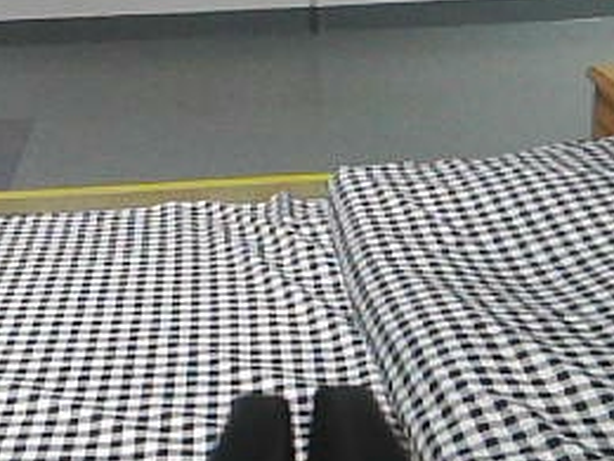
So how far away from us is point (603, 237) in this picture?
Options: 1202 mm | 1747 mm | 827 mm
1202 mm
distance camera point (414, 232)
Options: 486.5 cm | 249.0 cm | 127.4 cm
127.4 cm
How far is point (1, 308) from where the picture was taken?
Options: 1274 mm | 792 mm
1274 mm
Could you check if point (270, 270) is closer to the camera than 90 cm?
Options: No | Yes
No
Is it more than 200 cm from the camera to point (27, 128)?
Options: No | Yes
Yes
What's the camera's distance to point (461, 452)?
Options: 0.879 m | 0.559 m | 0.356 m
0.879 m
